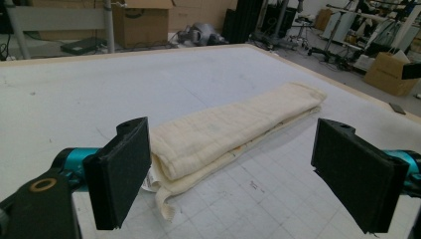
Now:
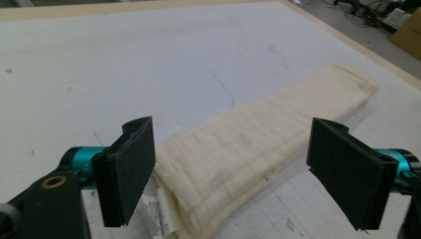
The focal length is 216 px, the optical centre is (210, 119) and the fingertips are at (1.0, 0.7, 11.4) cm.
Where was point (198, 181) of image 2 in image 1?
[176, 146]
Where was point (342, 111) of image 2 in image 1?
[294, 109]
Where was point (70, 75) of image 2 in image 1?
[79, 95]
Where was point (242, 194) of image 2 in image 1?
[213, 163]
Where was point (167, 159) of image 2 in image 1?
[153, 136]
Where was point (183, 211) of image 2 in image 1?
[163, 165]
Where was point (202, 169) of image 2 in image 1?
[178, 140]
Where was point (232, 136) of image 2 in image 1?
[204, 125]
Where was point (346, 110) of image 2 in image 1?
[297, 108]
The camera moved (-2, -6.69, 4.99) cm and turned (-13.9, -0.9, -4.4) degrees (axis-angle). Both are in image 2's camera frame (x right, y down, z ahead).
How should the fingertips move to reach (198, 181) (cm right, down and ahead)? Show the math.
Same point in image 1: (176, 146)
Lens distortion: small
Corrected for the turn = (176, 146) rotated by (13.9, 0.9, 4.4) degrees = (180, 91)
Disparity in y = 91 - 181 = -90 px
Pixels from centre = 91 - 119 = -28 px
Depth = (focal length * move down - pixels from centre * move ahead) / disparity = (216 * (-6.69) - (-28) * 4.99) / (-90) = (-1445.04 - (-139.72)) / (-90) = -1305.32 / (-90) = 14.5 cm
Right of the camera = (x - centre x) * depth / focal length = (198 - 210) * 14.5 / 216 = -0.8 cm
Down from the camera = (y - centre y) * depth / focal length = (181 - 119) * 14.5 / 216 = 4.2 cm
Offset = (right, down, depth) - fingertips = (-0.8, 4.2, 14.5) - (1.0, 0.7, 11.4) = (-1.8, 3.5, 3.1) cm
Between the fingers? no
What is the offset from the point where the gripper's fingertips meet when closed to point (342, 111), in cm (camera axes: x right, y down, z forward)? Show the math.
Same point in image 1: (294, 109)
Lens distortion: small
Corrected for the turn = (294, 109) rotated by (13.9, 0.9, 4.4) degrees = (304, 62)
Disparity in y = 62 - 111 = -49 px
Pixels from centre = 62 - 119 = -57 px
Depth = (focal length * move down - pixels from centre * move ahead) / disparity = (216 * (-6.69) - (-57) * 4.99) / (-49) = (-1445.04 - (-284.43)) / (-49) = -1160.61 / (-49) = 23.7 cm
Right of the camera = (x - centre x) * depth / focal length = (342 - 210) * 23.7 / 216 = 14.5 cm
Down from the camera = (y - centre y) * depth / focal length = (111 - 119) * 23.7 / 216 = -0.9 cm
Offset = (right, down, depth) - fingertips = (14.5, -0.9, 23.7) - (1.0, 0.7, 11.4) = (13.5, -1.6, 12.3) cm
Between the fingers? no
